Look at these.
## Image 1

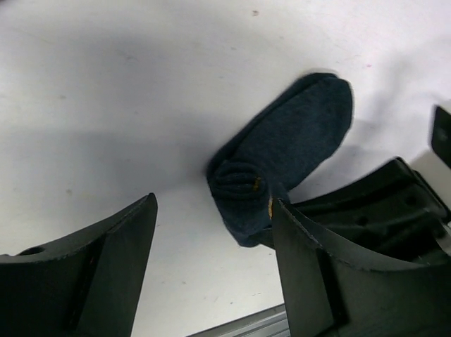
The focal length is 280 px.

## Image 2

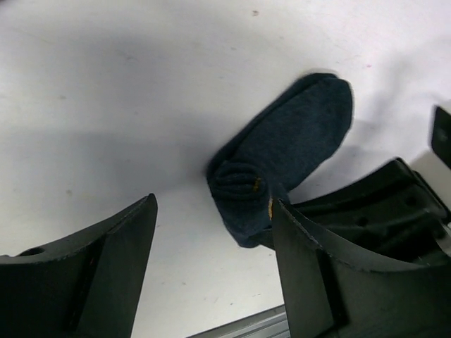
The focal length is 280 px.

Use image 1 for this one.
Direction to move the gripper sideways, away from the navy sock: left.
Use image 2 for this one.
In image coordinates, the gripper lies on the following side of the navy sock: left.
